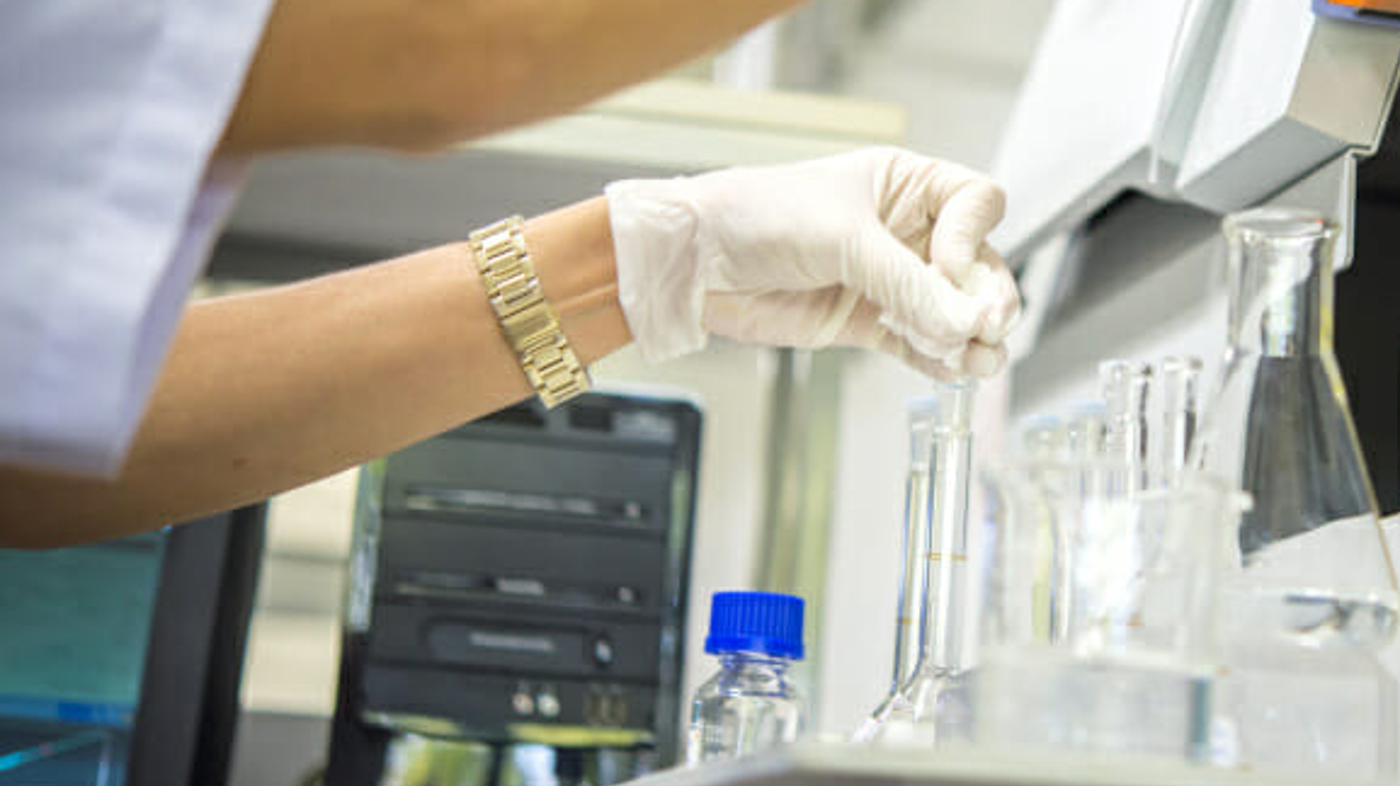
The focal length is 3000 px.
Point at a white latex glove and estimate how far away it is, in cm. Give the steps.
Location: (821, 258)
Edges: (617, 248), (1005, 268)
Size in pixels = √((1005 − 617)² + (268 − 248)²) = 389 px
Actual size ≈ 17.8 cm
Depth = focal length × actual size ÷ size in pixels = 3000 × 17.8 ÷ 389 = 137.3 cm
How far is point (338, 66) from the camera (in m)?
1.02
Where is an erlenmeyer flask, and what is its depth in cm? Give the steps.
Location: (1294, 450)
Edges: (1265, 212), (1313, 653)
Size in pixels = √((1313 − 1265)² + (653 − 212)²) = 444 px
Actual size ≈ 16.6 cm
Depth = focal length × actual size ÷ size in pixels = 3000 × 16.6 ÷ 444 = 112.2 cm
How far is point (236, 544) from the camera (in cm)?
179.7
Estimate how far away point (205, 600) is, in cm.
173.5
